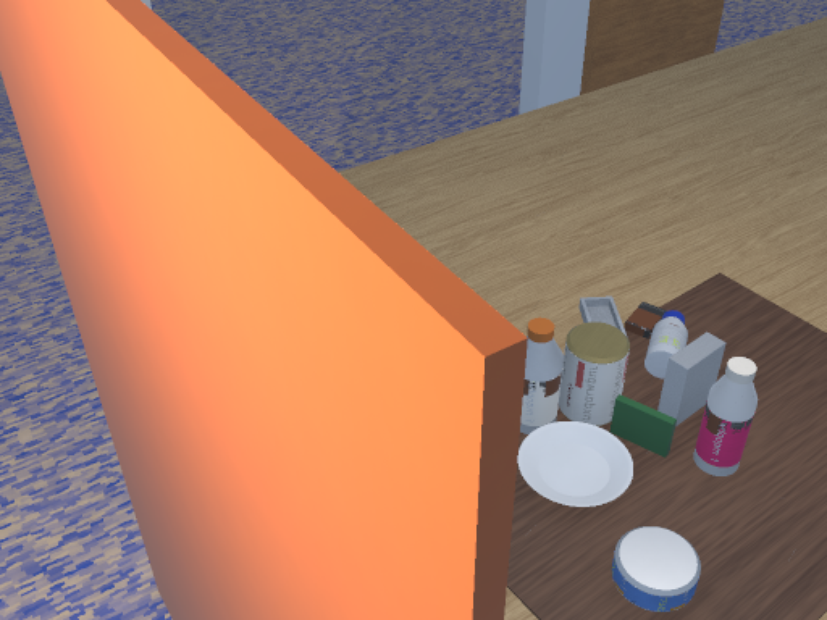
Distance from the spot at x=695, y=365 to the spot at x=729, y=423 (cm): 8.8
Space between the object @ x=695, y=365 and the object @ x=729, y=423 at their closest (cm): 3.8
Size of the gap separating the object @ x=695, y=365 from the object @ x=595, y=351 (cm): 4.6
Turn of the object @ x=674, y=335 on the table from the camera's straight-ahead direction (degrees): 21
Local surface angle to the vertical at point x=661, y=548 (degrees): 90
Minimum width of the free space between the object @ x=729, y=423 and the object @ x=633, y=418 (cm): 2.8
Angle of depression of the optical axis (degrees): 38
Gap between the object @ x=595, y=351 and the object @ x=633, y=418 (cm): 0.6
